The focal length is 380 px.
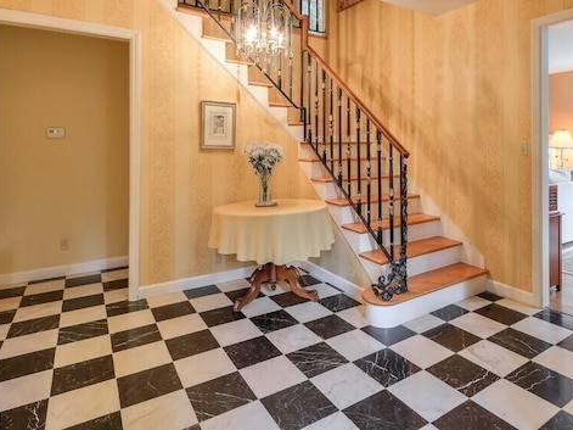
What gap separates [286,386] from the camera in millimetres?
2012

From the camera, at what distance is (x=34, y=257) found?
3994 millimetres

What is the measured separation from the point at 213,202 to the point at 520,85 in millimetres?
2783

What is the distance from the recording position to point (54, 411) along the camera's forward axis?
6.28ft

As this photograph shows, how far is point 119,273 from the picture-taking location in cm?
418

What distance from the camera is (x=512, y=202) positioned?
9.67 ft

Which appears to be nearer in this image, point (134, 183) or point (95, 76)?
point (134, 183)

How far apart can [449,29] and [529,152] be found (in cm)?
141

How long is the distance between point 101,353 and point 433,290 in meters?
2.33

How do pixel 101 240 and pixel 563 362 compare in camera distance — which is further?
pixel 101 240

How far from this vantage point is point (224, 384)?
2064 millimetres

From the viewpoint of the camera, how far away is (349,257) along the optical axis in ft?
11.0

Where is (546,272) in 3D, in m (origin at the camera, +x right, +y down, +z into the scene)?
(2.06, 0.45, 2.79)

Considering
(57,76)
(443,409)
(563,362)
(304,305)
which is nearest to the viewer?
(443,409)

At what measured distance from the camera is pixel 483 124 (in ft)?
10.2

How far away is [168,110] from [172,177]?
0.57 meters

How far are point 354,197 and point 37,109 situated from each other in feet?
10.3

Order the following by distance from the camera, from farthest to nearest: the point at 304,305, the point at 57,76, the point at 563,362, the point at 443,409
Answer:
the point at 57,76
the point at 304,305
the point at 563,362
the point at 443,409

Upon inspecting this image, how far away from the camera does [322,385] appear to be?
2.00 m

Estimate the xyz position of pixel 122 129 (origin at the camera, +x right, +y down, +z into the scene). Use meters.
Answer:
(-1.74, -0.91, 4.26)

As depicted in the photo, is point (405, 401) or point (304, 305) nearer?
point (405, 401)

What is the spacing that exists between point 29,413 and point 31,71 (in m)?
3.19

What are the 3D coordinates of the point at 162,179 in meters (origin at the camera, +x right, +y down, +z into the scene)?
(-1.05, -0.30, 3.38)
